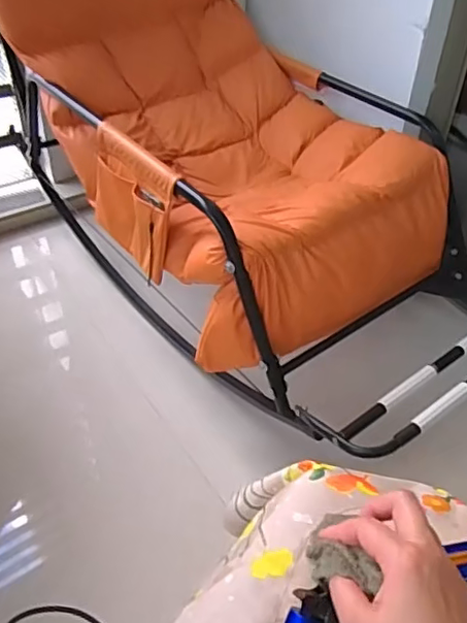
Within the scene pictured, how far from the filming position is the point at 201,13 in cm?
140.7

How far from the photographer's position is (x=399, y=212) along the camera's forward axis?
1130 mm

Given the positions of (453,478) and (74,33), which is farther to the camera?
(74,33)

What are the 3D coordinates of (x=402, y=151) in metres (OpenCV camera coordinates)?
(0.344, -0.326, 1.168)

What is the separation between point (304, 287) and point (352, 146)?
377mm

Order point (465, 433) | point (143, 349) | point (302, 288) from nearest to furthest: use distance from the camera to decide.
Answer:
point (302, 288) → point (465, 433) → point (143, 349)

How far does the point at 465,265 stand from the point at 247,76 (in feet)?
2.223

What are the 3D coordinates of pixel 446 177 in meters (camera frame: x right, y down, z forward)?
(0.438, -0.274, 1.177)

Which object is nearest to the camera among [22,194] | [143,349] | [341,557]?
[341,557]

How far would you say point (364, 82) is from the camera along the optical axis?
4.436ft

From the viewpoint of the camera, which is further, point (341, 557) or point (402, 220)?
point (402, 220)

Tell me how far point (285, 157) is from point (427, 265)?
396 millimetres

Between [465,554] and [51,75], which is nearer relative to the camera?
[465,554]

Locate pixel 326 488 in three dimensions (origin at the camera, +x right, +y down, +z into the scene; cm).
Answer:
(9.8, 18.4, 63.6)

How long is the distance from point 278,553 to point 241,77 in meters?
1.137

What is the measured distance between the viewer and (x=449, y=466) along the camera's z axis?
3.812 ft

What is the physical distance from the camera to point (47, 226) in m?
1.780

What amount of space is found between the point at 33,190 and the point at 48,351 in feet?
2.966

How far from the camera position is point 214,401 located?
4.309ft

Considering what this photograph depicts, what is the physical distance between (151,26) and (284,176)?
1.546ft

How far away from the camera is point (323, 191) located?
110.8cm

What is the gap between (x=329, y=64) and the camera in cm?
141.4

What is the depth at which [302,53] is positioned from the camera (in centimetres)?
146.6
